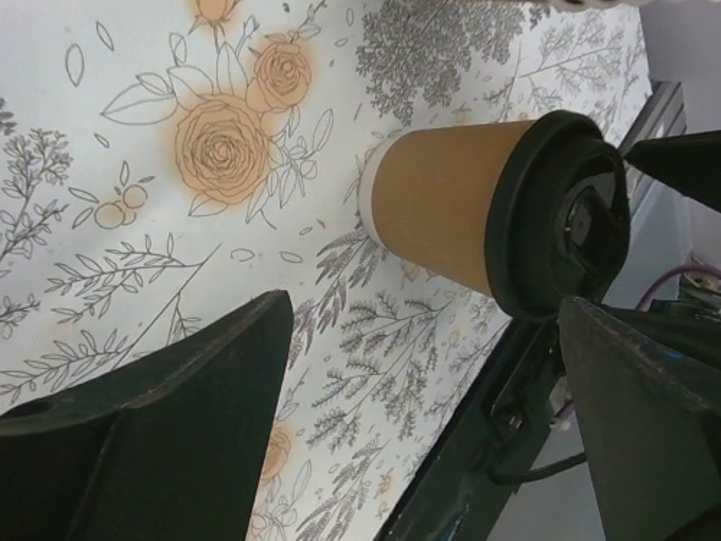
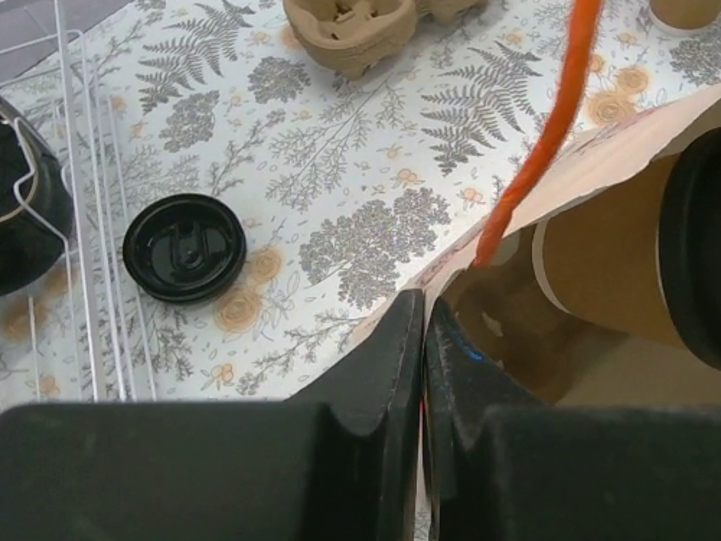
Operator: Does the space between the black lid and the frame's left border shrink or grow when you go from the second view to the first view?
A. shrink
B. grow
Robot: B
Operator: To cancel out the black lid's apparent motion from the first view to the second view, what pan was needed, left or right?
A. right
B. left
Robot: B
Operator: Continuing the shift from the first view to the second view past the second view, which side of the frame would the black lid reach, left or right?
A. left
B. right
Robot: A
